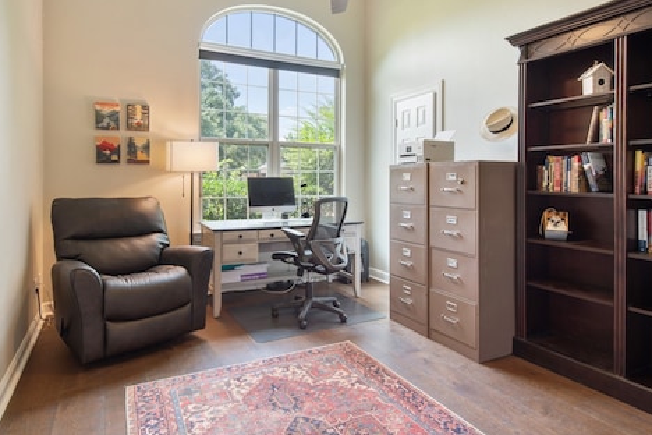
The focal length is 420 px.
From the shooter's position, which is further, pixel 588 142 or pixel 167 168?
pixel 167 168

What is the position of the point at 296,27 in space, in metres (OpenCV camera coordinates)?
(-0.34, -2.12, 4.63)

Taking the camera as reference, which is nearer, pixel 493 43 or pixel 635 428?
pixel 635 428

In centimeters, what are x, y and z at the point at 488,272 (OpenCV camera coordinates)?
(104, 35, 278)

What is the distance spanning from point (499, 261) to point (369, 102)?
2.69 m

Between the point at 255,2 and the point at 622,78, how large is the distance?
3.41 metres

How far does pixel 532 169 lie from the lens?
286 cm

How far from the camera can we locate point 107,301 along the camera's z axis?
2498 millimetres

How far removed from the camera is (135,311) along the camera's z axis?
8.51 feet

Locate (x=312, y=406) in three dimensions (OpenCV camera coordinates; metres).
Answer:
(-0.07, 0.95, 2.16)

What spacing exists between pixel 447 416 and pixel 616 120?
1748 mm

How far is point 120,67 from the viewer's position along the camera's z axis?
12.2ft

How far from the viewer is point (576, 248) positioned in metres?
2.64

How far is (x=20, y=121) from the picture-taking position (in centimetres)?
262

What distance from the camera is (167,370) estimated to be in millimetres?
2542

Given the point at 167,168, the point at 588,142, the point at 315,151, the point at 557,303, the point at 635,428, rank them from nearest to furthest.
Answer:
the point at 635,428
the point at 588,142
the point at 557,303
the point at 167,168
the point at 315,151

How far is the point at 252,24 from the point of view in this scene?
14.4 feet

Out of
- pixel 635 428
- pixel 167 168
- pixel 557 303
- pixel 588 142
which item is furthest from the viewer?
pixel 167 168

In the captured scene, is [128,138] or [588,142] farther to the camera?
[128,138]

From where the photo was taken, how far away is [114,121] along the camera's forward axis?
3.71 metres

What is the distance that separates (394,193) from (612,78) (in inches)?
62.4

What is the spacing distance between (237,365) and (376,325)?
121 centimetres

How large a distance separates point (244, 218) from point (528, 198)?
8.87ft
